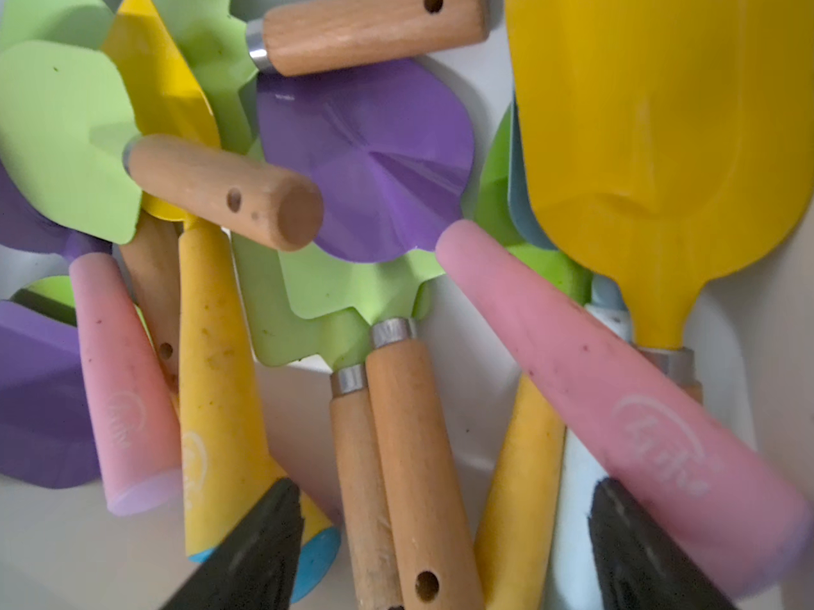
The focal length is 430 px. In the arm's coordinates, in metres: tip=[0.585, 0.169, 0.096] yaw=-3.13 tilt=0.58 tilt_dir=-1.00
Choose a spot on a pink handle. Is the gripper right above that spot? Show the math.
Pink handle: at (626, 396)
Where the gripper would land: (503, 423)
Offset right in the picture ~ 0.035 m
Offset up in the picture ~ 0.023 m
Picture right, in the arm's axes = (cos(yaw), sin(yaw)) = (cos(-3.13), sin(-3.13)) = (-1.000, -0.012)
Picture up, in the arm's axes = (-sin(yaw), cos(yaw)) = (0.012, -1.000)
Move = offset right * picture right + offset up * picture up = 0.035 * (-1.000, -0.012) + 0.023 * (0.012, -1.000) = (-0.035, -0.023) m
New position = tip + move = (0.585, 0.169) + (-0.035, -0.023) = (0.550, 0.146) m
Length of the move = sqrt((-0.035)**2 + (-0.023)**2) = 0.042 m
Lined up (within 0.02 m)? 0.042 >= 0.02, so no
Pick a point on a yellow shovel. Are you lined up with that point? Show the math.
Yellow shovel: at (666, 97)
Where the gripper would land: (503, 423)
Offset right in the picture ~ 0.045 m
Offset up in the picture ~ 0.084 m
Picture right, in the arm's axes = (cos(yaw), sin(yaw)) = (cos(-3.13), sin(-3.13)) = (-1.000, -0.012)
Picture up, in the arm's axes = (-sin(yaw), cos(yaw)) = (0.012, -1.000)
Move = offset right * picture right + offset up * picture up = 0.045 * (-1.000, -0.012) + 0.084 * (0.012, -1.000) = (-0.044, -0.085) m
New position = tip + move = (0.585, 0.169) + (-0.044, -0.085) = (0.541, 0.084) m
Length of the move = sqrt((-0.044)**2 + (-0.085)**2) = 0.096 m
Lined up (within 0.02 m)? 0.096 >= 0.02, so no
